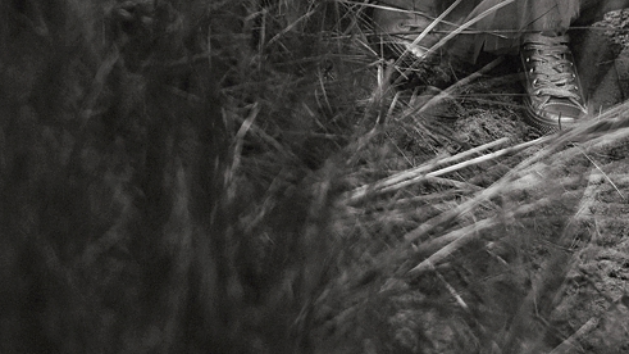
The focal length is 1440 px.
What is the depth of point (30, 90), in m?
1.39
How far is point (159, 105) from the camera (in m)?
1.47
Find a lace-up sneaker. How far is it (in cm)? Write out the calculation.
Position in the image: (548, 81)
Edge pixels: (539, 32), (559, 130)
Size in the image = √((559 - 539)² + (130 - 32)²) = 100 px
Real size ≈ 14.0 cm
Distance from the camera = focal length · real size / size in the image = 1440 · 14.0 / 100 = 201.6 cm
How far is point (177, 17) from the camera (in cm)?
155.6
